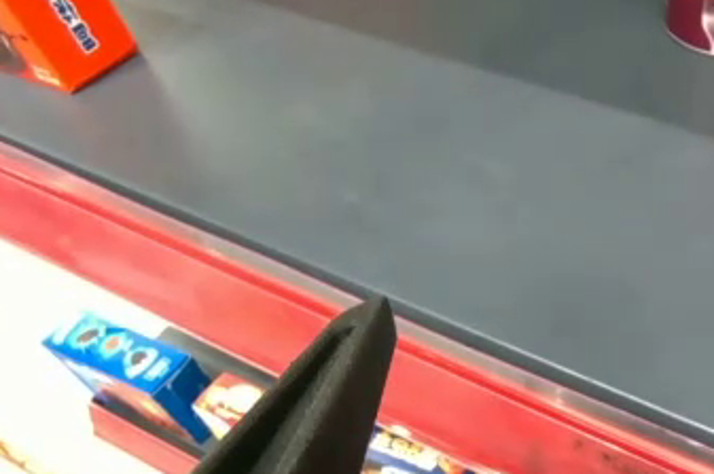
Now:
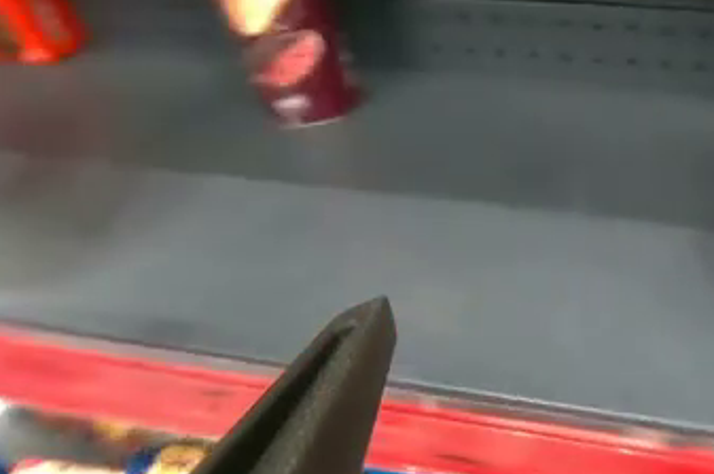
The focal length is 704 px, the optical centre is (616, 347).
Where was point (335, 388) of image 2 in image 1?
on the gripper
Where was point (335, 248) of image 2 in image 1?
out of view
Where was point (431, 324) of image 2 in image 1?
out of view
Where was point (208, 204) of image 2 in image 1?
[599, 152]
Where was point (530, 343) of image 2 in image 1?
out of view
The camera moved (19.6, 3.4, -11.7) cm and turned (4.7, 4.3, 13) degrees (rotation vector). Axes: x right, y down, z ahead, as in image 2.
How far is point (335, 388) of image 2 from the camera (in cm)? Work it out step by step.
In image 1: it moves with the camera, so can't triangulate
Depth by eye: about 9.9 cm
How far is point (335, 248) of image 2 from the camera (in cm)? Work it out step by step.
In image 1: out of view, so can't triangulate
Depth by eye: about 38.6 cm
